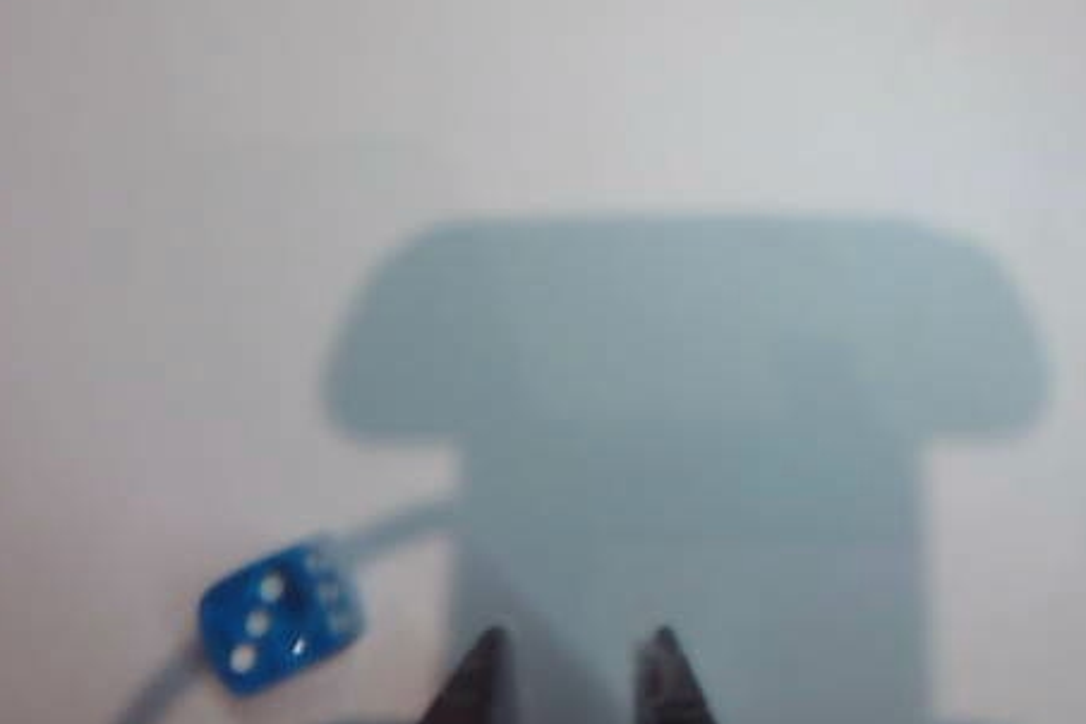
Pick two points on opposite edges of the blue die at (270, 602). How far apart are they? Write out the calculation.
Actual span ≈ 1.2 cm
Edge pixels: (251, 563), (303, 666)
Span in the image = √((303 − 251)² + (666 − 563)²) = 115 px
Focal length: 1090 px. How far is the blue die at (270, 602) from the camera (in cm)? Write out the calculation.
Distance = focal length × actual span ÷ span in the image = 1090 × 1.2 ÷ 115 = 11.4 cm
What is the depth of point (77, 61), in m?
0.144
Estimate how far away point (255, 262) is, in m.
0.136
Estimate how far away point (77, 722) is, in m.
0.120
